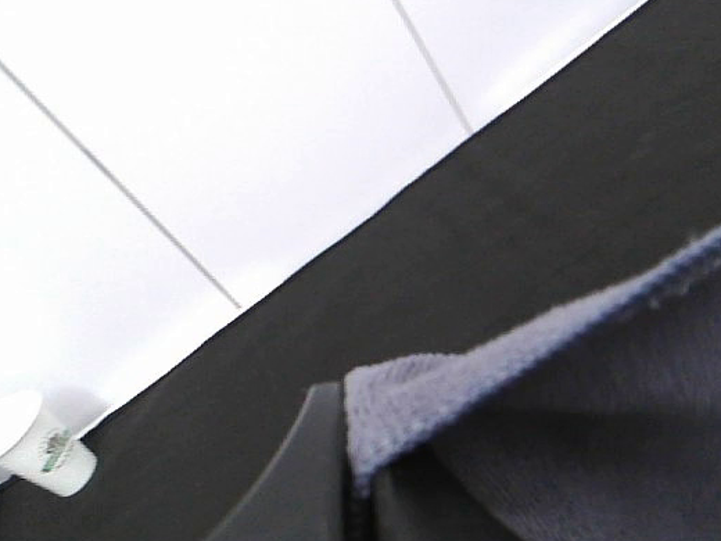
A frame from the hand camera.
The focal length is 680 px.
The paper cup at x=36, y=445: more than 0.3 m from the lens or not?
yes
